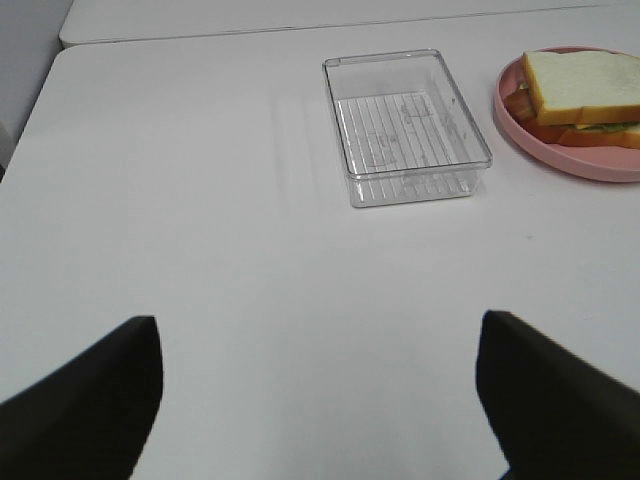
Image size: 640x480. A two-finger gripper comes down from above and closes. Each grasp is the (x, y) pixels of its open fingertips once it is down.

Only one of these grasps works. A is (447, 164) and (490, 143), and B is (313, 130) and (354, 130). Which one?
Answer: B

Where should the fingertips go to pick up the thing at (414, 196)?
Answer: [[441, 145], [498, 161]]

